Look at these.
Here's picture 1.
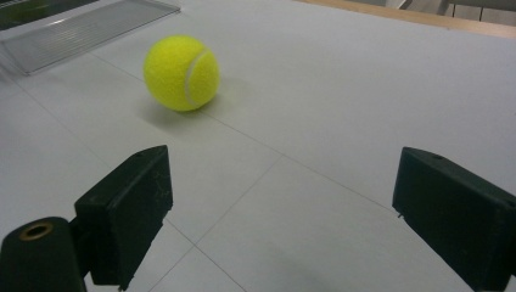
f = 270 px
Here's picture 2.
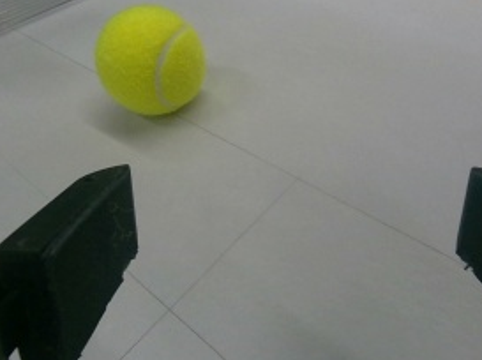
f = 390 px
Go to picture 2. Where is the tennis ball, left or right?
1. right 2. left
2
